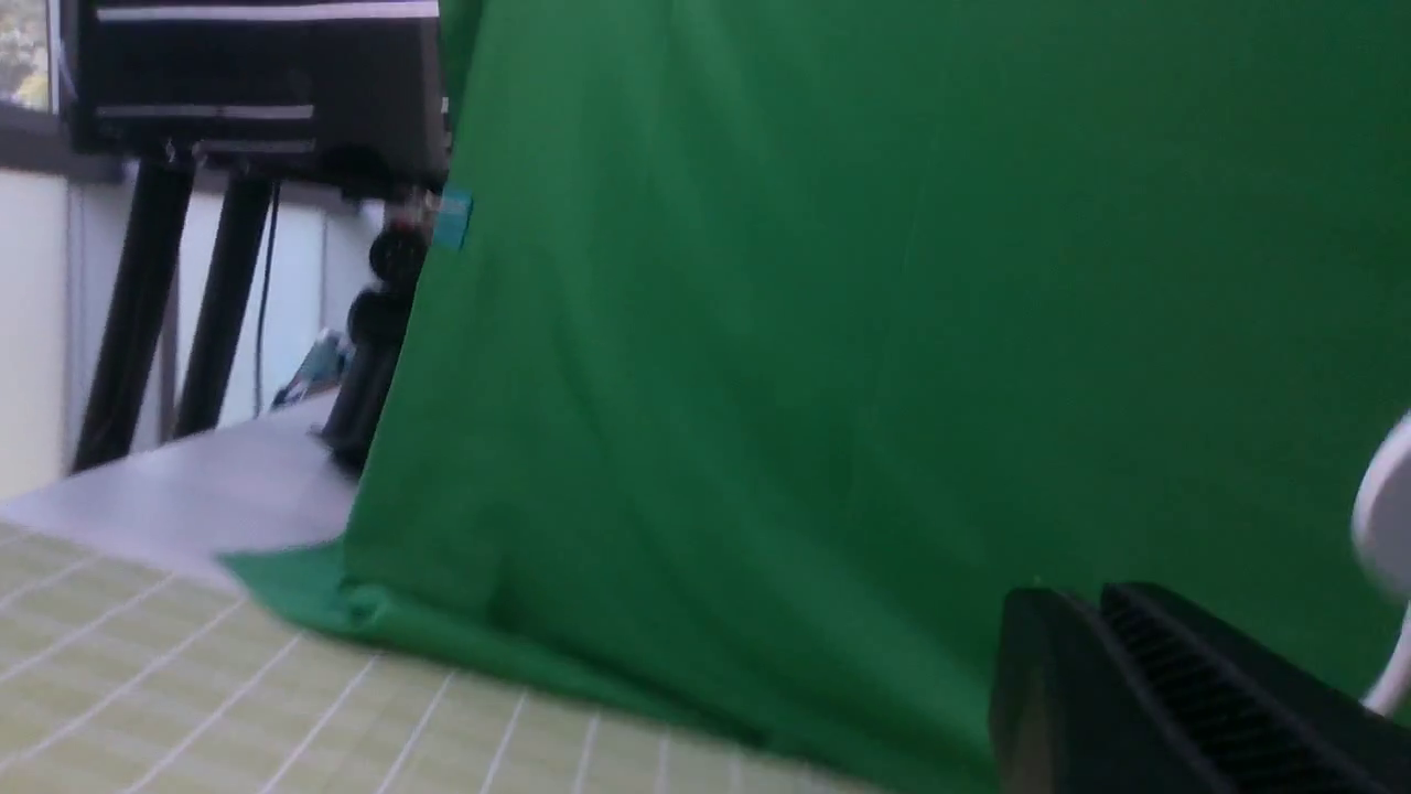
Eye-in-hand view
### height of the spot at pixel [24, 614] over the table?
Its height is 0.0 centimeters.

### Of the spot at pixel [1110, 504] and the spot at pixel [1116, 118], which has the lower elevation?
The spot at pixel [1110, 504] is lower.

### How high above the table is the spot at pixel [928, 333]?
It's 30.2 centimeters up.

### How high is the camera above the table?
The camera is at 29.1 centimeters.

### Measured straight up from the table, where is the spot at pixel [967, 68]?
Its height is 45.5 centimeters.

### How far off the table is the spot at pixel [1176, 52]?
Its height is 48.8 centimeters.

